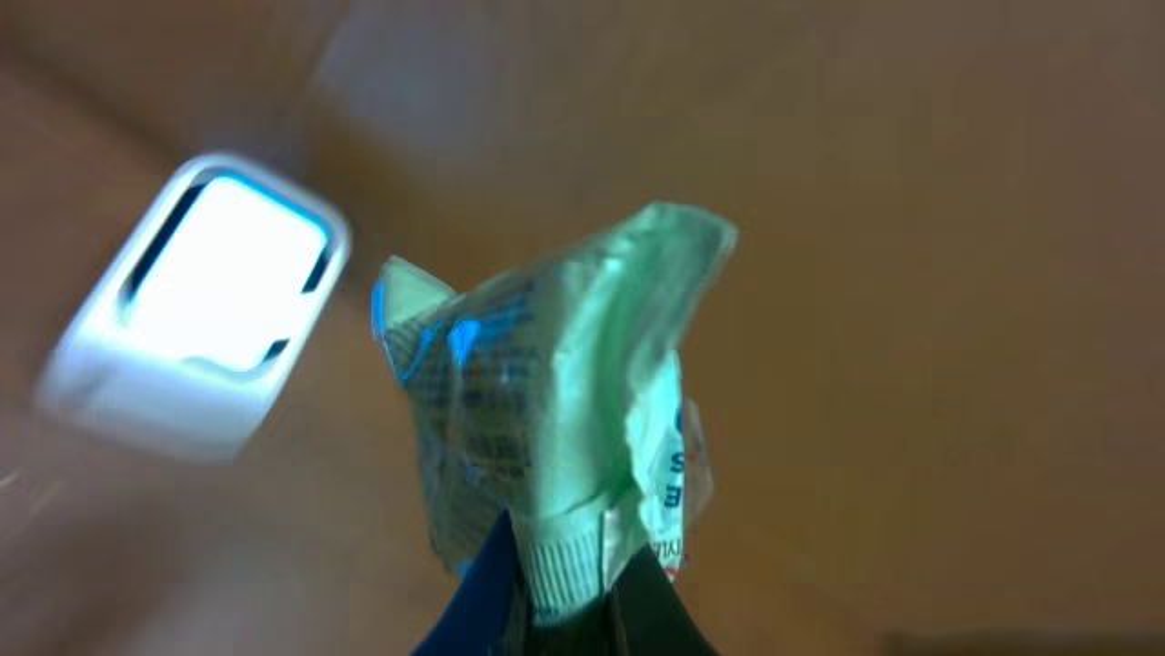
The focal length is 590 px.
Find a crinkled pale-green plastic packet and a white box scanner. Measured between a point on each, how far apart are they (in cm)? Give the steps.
Crinkled pale-green plastic packet: at (548, 394), depth ~ 7.3 cm
White box scanner: at (197, 305), depth ~ 27.2 cm
Difference in the image plane ~ 17.4 cm
Depth difference = 27.2 - 7.3 = 19.9 cm
Straight-line distance = sqrt(difference in the image plane**2 + depth difference**2) = sqrt(17.4**2 + 19.9**2) = 26.4 cm
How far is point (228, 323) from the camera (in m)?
0.279
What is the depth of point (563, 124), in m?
0.294
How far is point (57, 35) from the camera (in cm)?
31.7
